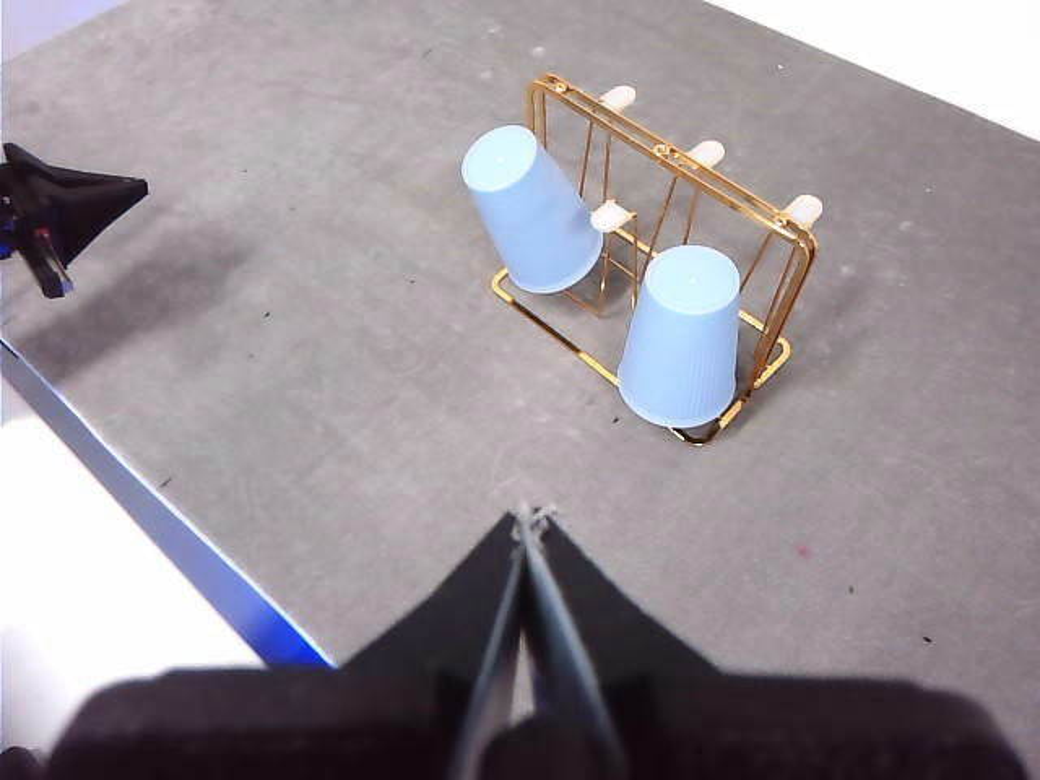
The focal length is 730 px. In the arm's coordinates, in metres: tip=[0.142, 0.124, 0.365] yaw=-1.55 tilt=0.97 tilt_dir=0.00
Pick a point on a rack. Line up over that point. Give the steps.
Rack: at (683, 160)
Where the gripper would land: (507, 779)
Offset right in the picture ~ 0.093 m
Offset up in the picture ~ 0.296 m
Picture right, in the arm's axes = (cos(yaw), sin(yaw)) = (cos(-1.55), sin(-1.55)) = (0.021, -1.000)
Picture up, in the arm's axes = (-sin(yaw), cos(yaw)) = (1.000, 0.021)
Move = offset right * picture right + offset up * picture up = 0.093 * (0.021, -1.000) + 0.296 * (1.000, 0.021) = (0.298, -0.087) m
Goal = tip + move = (0.142, 0.124) + (0.298, -0.087) = (0.440, 0.037) m
Length of the move = sqrt(0.298**2 + (-0.087)**2) = 0.310 m
Lined up to begin with (within 0.02 m)? 0.310 >= 0.02, so no
